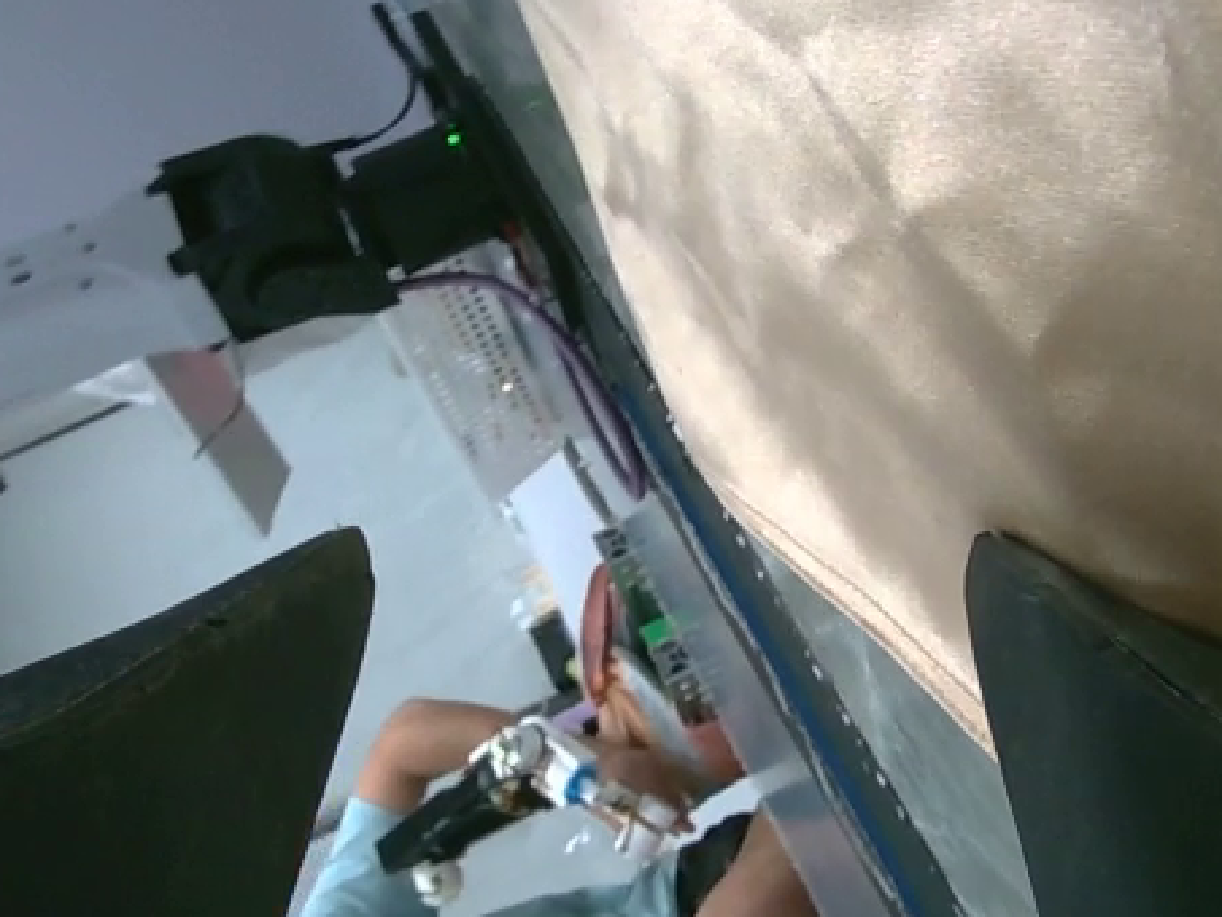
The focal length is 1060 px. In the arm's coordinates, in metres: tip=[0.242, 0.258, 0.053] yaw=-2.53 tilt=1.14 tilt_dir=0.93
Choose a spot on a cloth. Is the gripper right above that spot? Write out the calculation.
Cloth: pixel (1064, 163)
Going straight down, the gripper lands at: (922, 438)
Error right in the picture ≈ 0.001 m
Error up in the picture ≈ 0.068 m
Picture right, in the arm's axes = (cos(yaw), sin(yaw)) = (cos(-2.53), sin(-2.53)) = (-0.819, -0.574)
Picture up, in the arm's axes = (-sin(yaw), cos(yaw)) = (0.574, -0.819)
Move = error right × picture right + error up × picture up = 0.001 × (-0.819, -0.574) + 0.068 × (0.574, -0.819) = (0.038, -0.056) m
Target = tip + move = (0.242, 0.258) + (0.038, -0.056) = (0.280, 0.202) m
Length of the move = √(0.038² + (-0.056)²) = 0.068 m
Lined up (within 0.02 m)? 0.068 ≥ 0.02, so no
